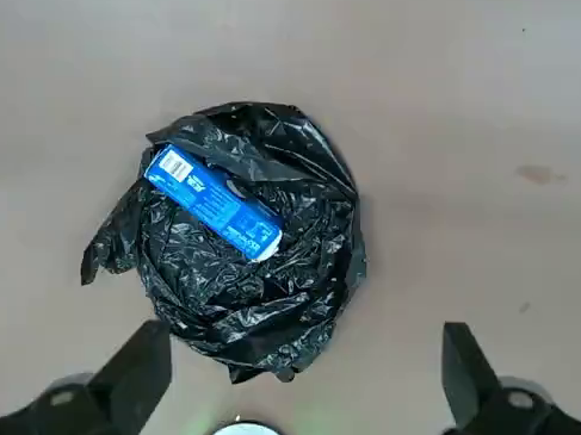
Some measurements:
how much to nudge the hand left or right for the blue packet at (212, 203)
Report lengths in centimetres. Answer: left: 14.8 cm
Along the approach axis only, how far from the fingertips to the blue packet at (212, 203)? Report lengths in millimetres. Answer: 415 mm
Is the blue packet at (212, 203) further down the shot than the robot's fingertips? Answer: no
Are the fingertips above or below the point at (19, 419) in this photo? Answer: above
